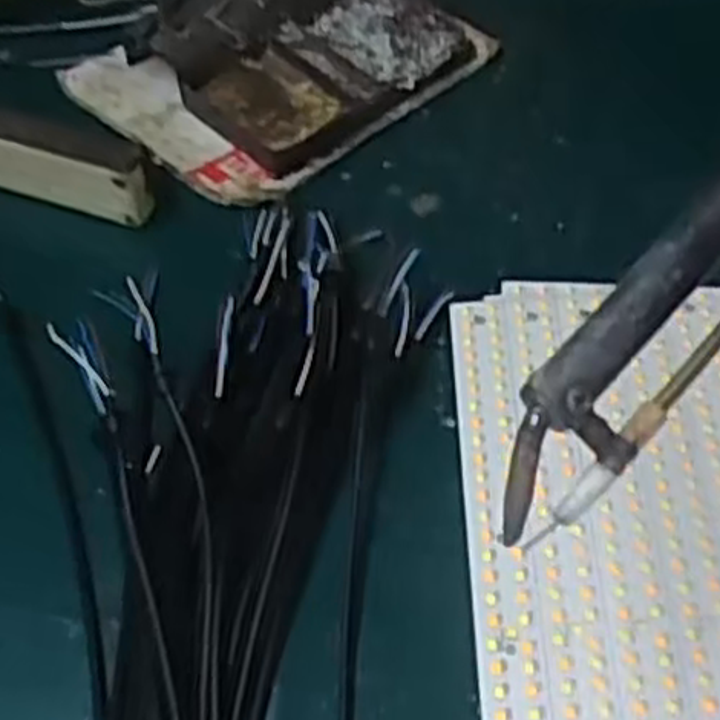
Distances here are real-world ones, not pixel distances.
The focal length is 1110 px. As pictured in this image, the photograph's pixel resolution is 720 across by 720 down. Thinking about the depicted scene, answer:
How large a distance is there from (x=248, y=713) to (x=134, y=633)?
40 millimetres

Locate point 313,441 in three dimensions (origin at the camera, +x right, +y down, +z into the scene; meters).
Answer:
(-0.014, 0.025, 0.342)

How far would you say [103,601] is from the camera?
0.319 m

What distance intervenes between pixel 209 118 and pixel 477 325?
0.502 feet

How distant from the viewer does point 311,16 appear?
1.576 feet

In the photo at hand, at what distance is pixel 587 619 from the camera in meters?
0.305

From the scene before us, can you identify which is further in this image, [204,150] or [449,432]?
[204,150]

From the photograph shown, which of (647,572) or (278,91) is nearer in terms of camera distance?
(647,572)

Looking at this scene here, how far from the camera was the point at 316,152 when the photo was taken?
43.5 cm

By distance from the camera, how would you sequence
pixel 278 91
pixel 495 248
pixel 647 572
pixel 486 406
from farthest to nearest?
pixel 278 91, pixel 495 248, pixel 486 406, pixel 647 572

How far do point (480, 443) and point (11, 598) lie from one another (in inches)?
5.76

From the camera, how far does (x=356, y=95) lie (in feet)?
1.474

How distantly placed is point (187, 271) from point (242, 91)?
0.092 metres

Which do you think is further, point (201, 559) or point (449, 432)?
point (449, 432)

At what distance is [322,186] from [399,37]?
3.10 inches

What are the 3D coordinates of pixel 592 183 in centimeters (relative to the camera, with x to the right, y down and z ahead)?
(9.0, -6.9, 42.7)

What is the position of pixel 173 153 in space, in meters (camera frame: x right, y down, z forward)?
(-0.074, -0.082, 0.443)

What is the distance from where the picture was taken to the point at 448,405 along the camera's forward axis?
36.2 cm

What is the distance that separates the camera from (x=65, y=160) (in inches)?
16.04

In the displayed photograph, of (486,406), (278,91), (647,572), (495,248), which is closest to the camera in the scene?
(647,572)

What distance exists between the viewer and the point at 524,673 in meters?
0.298

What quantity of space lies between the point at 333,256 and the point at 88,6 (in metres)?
0.200

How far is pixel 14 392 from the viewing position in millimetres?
373
